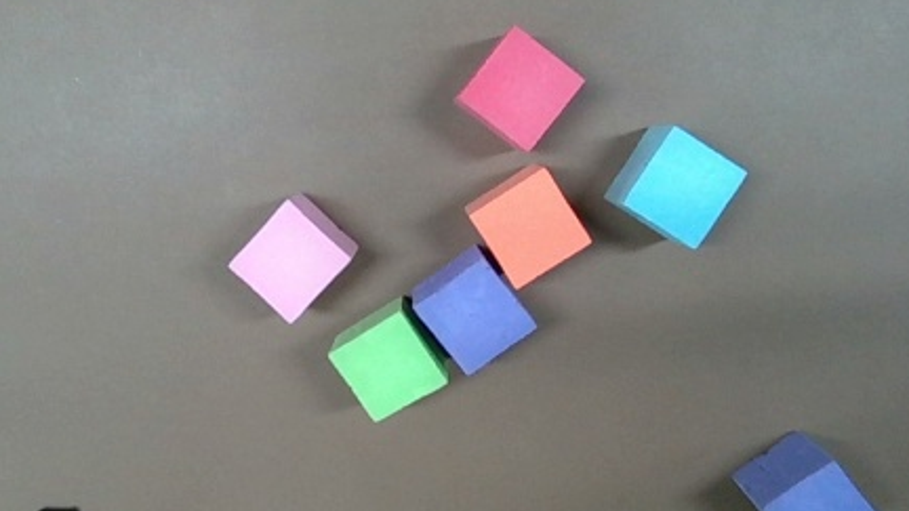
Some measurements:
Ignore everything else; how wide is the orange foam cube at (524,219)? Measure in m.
0.061 m
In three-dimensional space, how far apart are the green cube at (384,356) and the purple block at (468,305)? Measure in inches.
2.6 in
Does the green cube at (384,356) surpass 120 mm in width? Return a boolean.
false
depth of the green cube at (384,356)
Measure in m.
0.560 m
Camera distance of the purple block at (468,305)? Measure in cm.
55.4 cm
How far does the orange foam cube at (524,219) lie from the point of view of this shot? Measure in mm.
543 mm
